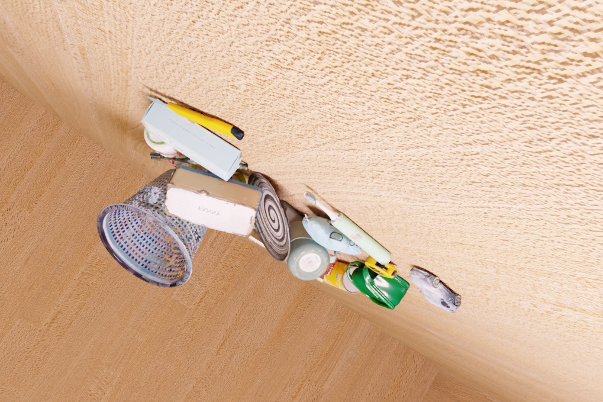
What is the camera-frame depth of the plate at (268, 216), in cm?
103.3
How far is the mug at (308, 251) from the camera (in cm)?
106.2
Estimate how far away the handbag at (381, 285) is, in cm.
119.5
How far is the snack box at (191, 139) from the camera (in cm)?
94.0
